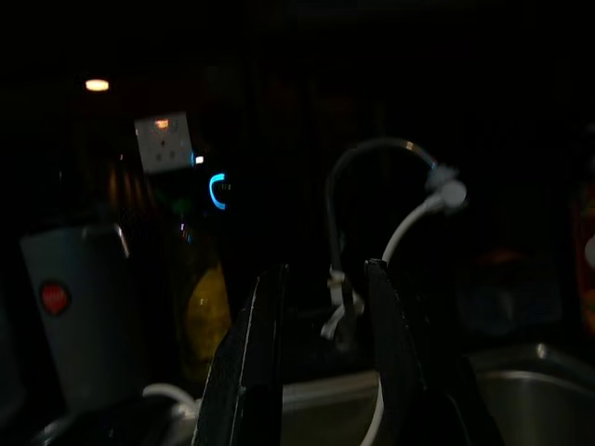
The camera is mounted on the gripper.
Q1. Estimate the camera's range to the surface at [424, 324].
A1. 7.7 cm.

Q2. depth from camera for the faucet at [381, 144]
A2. 48.2 cm.

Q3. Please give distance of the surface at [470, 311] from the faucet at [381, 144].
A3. 28.5 cm.

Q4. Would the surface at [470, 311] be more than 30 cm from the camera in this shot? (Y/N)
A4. Y.

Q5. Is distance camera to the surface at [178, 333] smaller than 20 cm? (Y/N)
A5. N.

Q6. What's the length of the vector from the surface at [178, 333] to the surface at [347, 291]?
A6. 25.0 cm.

